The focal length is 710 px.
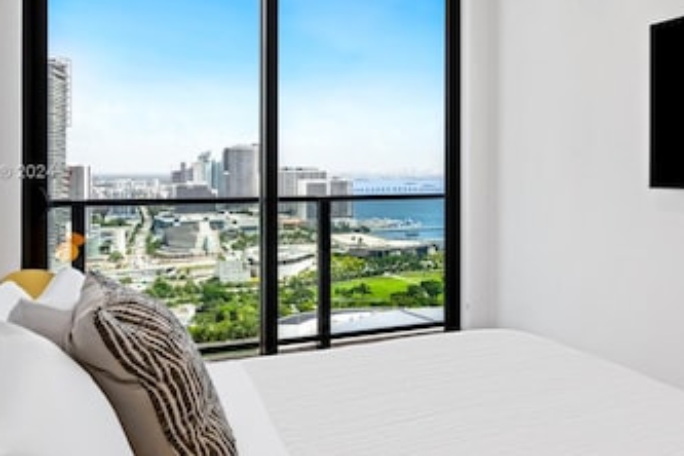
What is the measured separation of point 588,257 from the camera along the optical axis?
3.48 m

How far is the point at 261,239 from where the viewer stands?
4.24m

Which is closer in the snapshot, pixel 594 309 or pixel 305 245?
pixel 594 309

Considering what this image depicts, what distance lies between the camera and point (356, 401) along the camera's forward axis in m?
1.89

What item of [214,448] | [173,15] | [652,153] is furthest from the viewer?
[173,15]

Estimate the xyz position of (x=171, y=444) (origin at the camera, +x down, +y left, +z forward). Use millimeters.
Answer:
(367, 282, 1309)

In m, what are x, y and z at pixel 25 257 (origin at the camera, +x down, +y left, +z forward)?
(0.13, 1.53, 3.82)

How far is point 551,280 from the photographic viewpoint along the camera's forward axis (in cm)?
383

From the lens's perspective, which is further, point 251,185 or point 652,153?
point 251,185

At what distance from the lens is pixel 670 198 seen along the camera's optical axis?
2.90 metres

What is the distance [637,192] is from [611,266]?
41 centimetres

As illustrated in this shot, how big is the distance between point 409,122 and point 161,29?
156cm

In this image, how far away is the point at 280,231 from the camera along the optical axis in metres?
4.32

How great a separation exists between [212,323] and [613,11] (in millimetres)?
2812

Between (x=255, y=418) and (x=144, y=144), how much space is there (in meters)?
2.73

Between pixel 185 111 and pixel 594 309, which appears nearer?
pixel 594 309

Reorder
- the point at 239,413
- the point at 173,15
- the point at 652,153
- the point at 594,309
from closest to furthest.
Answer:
the point at 239,413, the point at 652,153, the point at 594,309, the point at 173,15

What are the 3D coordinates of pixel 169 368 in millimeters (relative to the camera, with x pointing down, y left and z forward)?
(244, 294, 1339)

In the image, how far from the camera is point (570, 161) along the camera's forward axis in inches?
143

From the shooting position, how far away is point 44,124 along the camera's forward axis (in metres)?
3.83

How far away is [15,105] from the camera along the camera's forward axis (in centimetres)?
364

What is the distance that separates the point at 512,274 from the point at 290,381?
2456 millimetres

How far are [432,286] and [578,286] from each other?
1239 millimetres
